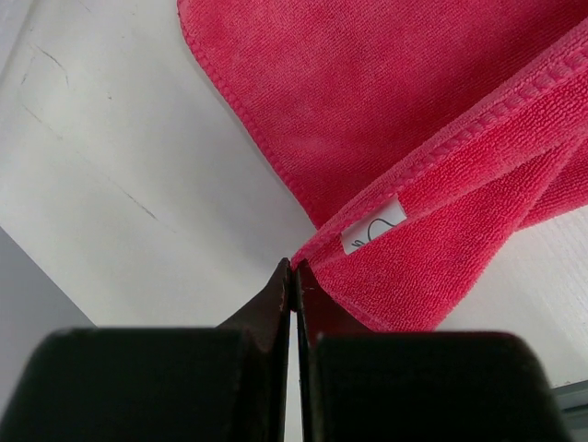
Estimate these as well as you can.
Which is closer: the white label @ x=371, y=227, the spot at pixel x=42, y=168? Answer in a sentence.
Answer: It's the white label @ x=371, y=227.
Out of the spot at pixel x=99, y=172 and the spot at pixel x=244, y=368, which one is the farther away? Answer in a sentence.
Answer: The spot at pixel x=99, y=172 is deeper.
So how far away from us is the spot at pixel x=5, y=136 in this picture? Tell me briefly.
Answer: Roughly 9.1 in from the viewpoint.
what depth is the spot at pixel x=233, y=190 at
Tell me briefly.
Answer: About 7.8 in.
